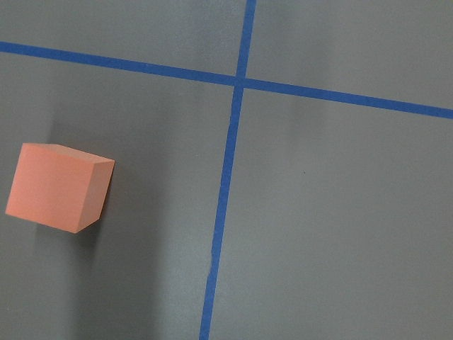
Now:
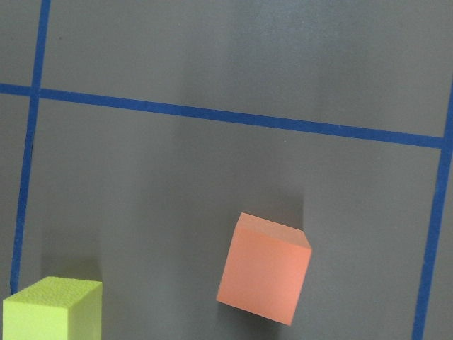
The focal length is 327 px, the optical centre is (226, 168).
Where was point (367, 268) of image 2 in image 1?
[171, 192]
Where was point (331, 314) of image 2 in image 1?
[141, 236]
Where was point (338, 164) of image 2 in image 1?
[144, 99]
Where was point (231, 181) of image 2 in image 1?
[45, 115]
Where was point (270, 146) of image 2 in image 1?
[81, 82]
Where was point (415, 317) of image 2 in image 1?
[213, 234]
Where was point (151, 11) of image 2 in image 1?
out of view
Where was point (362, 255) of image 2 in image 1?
[167, 181]
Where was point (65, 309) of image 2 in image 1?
out of view
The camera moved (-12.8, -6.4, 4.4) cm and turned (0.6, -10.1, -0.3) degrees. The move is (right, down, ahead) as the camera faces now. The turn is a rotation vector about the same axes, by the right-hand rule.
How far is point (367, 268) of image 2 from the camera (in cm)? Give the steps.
Same point in image 1: (171, 192)
Lens distortion: small
With the camera's turn undone = (171, 192) rotated by (-0.6, 10.1, 0.3) degrees = (229, 195)
Shift in x = 229 - 367 = -138 px
Pixels from centre = 229 - 226 = 3 px
Depth = (focal length × move right - pixels from centre × move ahead) / shift = (327 × (-12.8) - 3 × 4.4) / (-138) = (-4185.6 - 13.2) / (-138) = -4198.8 / (-138) = 30.4 cm
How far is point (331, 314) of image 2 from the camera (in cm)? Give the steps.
Same point in image 1: (141, 236)
Lens distortion: small
With the camera's turn undone = (141, 236) rotated by (-0.6, 10.1, 0.3) degrees = (200, 237)
Shift in x = 200 - 331 = -131 px
Pixels from centre = 200 - 226 = -26 px
Depth = (focal length × move right - pixels from centre × move ahead) / shift = (327 × (-12.8) - (-26) × 4.4) / (-131) = (-4185.6 - (-114.4)) / (-131) = -4071.2 / (-131) = 31.1 cm
